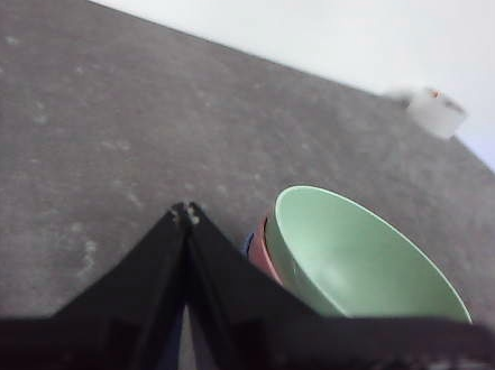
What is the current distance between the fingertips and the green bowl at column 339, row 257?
32.6 centimetres.
